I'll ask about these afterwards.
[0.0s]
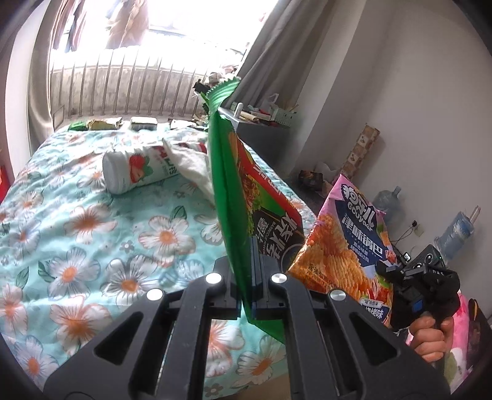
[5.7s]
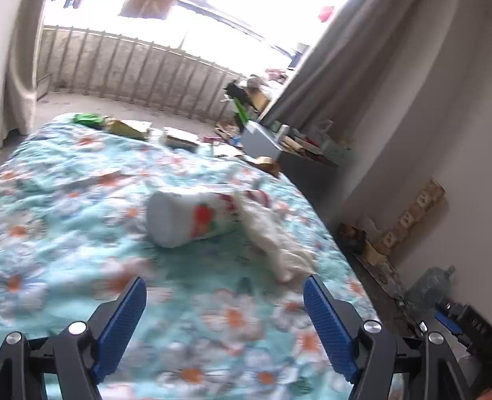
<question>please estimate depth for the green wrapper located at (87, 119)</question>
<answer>377 millimetres</answer>
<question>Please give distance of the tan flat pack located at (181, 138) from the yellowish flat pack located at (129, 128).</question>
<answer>105 millimetres</answer>
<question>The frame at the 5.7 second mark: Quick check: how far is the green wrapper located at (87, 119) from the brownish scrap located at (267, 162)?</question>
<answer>390 millimetres</answer>
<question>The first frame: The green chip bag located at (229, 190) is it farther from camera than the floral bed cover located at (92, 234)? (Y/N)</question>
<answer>N</answer>
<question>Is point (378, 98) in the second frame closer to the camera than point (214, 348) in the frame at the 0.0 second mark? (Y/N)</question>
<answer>N</answer>
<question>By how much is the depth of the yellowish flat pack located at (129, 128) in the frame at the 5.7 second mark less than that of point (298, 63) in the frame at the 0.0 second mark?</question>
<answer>898 millimetres</answer>
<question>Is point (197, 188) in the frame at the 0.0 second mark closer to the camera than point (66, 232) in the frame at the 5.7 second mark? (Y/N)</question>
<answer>N</answer>
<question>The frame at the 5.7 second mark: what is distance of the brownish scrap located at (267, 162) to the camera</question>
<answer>547 millimetres</answer>
